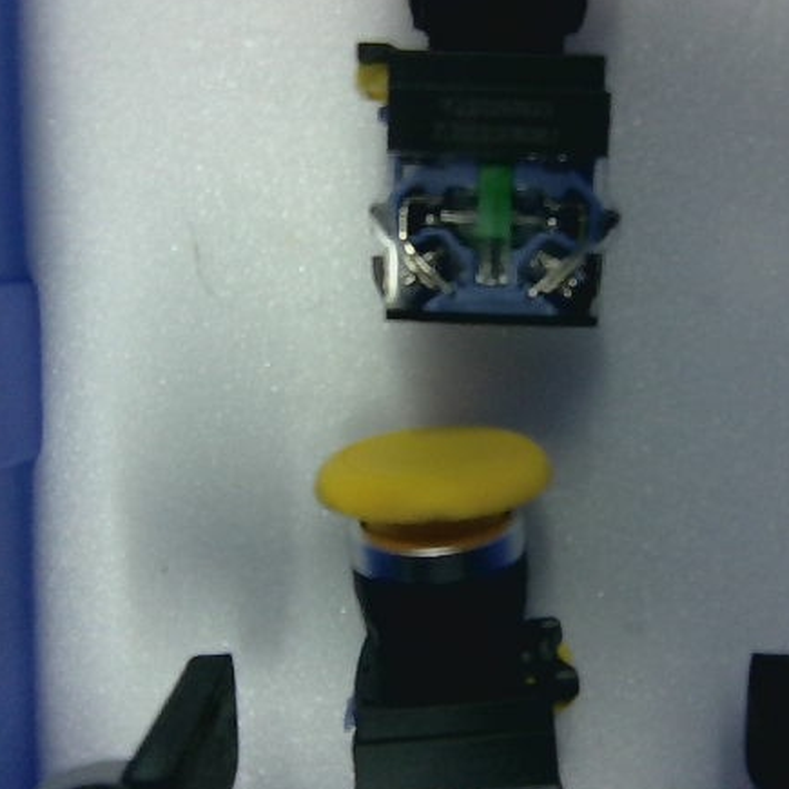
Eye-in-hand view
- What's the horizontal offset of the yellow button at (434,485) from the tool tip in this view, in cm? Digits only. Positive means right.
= -1.2
